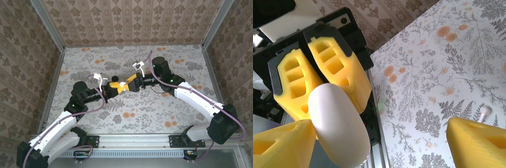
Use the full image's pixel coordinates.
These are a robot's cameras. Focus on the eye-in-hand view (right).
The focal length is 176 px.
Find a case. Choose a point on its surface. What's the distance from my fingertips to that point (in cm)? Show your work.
Where the fingertips would meet: pixel (381, 127), depth ~ 9.3 cm
Case: pixel (338, 125), depth ~ 7.9 cm
Forward = object depth - fingertip depth = 7.9 - 9.3 = -1.4 cm
Right of the fingertips ~ -2.0 cm
Down from the fingertips ~ -0.6 cm
Straight-line distance = sqrt(forward**2 + right**2 + down**2) = sqrt((-1.4)**2 + (-2.0)**2 + (-0.6)**2) = 2.5 cm
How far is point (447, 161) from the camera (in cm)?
31.4
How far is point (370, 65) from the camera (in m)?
0.185
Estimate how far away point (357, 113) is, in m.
0.089
